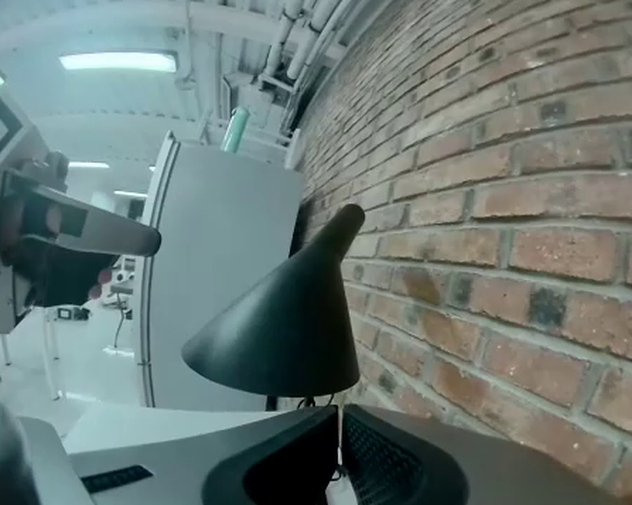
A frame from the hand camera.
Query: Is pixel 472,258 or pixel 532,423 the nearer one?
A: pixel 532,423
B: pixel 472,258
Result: A
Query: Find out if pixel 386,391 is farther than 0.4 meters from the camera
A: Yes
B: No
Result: B
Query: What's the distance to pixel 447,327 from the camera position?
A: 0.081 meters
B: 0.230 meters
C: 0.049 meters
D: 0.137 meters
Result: B
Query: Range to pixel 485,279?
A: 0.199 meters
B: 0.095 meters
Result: A
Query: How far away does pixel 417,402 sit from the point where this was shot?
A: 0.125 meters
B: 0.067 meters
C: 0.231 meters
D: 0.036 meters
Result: C
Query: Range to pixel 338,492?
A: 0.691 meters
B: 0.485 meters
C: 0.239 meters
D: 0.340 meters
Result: C
